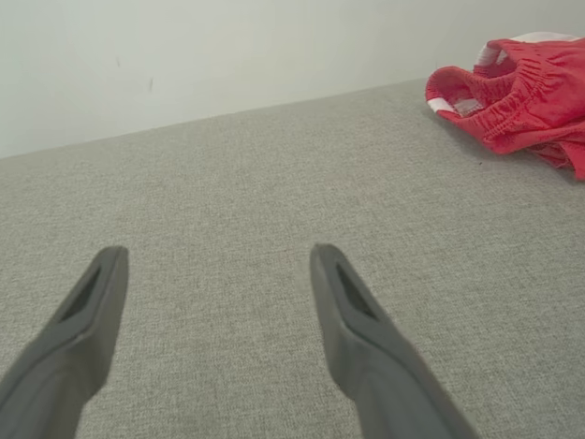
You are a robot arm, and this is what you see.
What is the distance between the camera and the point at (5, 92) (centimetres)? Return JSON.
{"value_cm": 54.4}
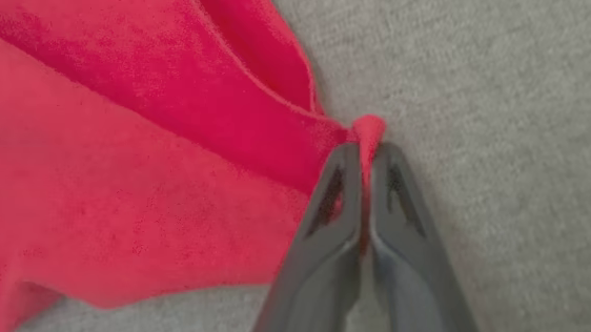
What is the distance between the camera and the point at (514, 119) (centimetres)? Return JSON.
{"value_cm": 9.4}
